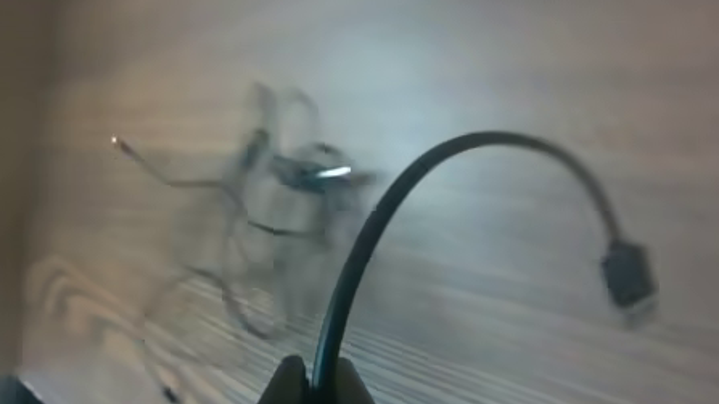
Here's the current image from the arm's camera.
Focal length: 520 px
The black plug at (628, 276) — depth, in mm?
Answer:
Approx. 275 millimeters.
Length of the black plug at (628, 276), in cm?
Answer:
Approx. 3.3 centimeters.
